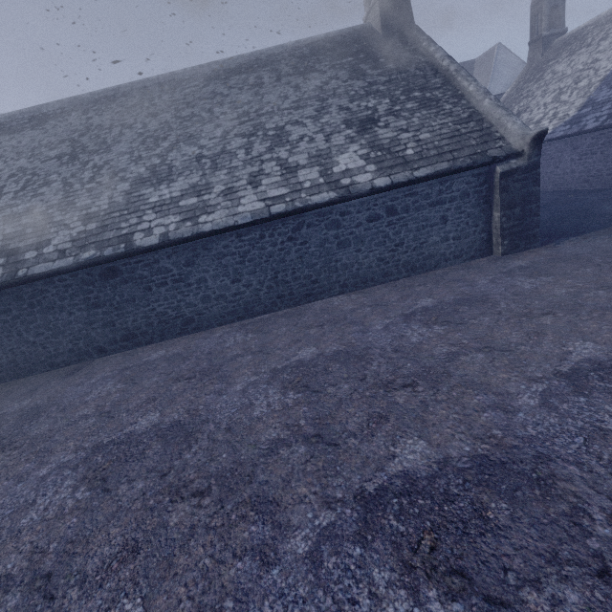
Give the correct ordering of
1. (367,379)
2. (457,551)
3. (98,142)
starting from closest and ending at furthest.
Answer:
(457,551), (367,379), (98,142)

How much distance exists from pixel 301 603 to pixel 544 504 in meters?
2.37

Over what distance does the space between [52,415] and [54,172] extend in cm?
849

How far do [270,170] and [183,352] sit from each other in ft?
19.6

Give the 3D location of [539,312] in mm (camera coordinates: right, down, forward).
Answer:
(4560, 121, 5969)

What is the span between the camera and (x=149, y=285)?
29.6 feet

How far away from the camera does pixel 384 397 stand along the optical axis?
187 inches

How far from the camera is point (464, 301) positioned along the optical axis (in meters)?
7.18

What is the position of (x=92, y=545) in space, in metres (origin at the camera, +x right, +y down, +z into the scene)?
(-2.49, 2.79, 3.56)

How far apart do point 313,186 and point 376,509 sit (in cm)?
801

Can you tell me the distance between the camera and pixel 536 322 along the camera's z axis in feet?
18.5

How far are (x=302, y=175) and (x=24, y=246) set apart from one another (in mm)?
8455

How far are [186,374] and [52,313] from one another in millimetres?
5260

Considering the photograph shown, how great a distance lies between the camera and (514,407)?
3963 mm

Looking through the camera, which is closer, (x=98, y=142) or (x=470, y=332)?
(x=470, y=332)

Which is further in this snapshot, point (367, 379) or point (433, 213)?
point (433, 213)

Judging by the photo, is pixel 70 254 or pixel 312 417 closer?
pixel 312 417

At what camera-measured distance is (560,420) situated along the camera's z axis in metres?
3.63

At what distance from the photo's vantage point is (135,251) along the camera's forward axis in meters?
8.52

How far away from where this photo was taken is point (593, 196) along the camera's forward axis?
557 inches

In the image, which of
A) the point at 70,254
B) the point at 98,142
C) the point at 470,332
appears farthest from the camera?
the point at 98,142

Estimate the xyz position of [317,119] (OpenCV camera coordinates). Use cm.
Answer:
(40, -628, 1028)

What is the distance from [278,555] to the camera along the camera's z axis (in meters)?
2.99
